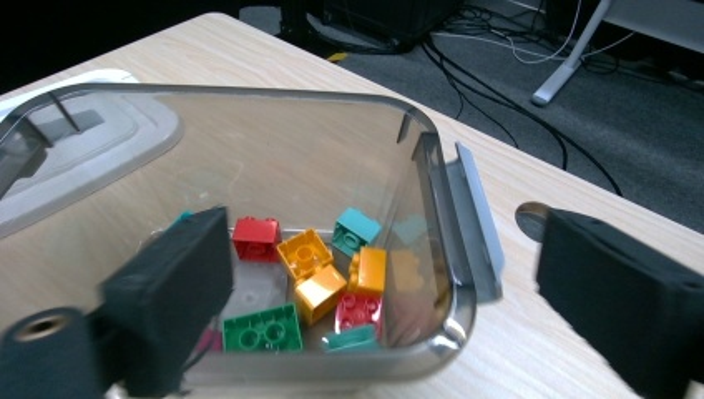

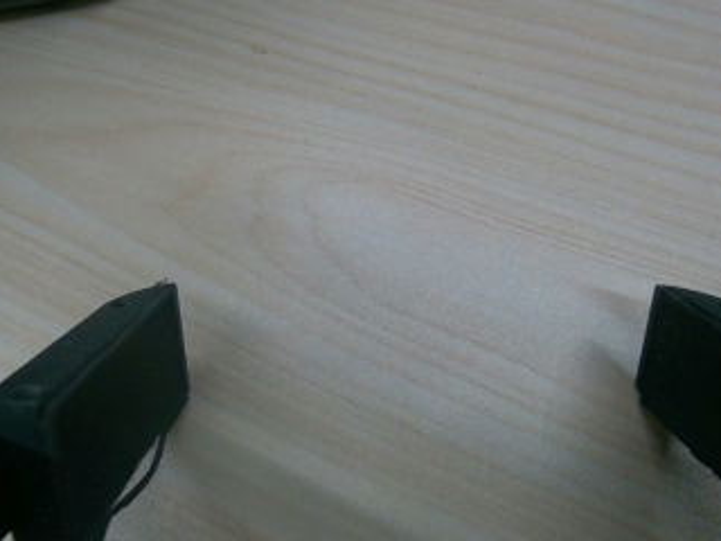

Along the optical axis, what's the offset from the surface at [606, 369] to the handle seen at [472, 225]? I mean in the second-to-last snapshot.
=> approx. -8.0cm
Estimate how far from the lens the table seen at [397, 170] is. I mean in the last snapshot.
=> approx. 12.4cm
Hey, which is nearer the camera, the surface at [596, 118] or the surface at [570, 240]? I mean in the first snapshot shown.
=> the surface at [570, 240]
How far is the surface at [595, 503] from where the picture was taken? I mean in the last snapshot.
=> approx. 8.8cm
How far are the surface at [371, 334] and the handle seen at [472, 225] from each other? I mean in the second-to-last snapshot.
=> approx. 10.8cm
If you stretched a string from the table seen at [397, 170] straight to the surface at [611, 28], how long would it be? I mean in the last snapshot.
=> approx. 8.7cm
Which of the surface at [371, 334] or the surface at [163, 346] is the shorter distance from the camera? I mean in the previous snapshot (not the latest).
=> the surface at [163, 346]
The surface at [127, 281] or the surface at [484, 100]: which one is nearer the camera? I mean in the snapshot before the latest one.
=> the surface at [127, 281]
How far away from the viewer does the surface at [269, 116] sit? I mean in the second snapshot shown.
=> approx. 13.3cm
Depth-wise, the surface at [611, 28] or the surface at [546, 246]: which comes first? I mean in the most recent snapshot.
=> the surface at [546, 246]
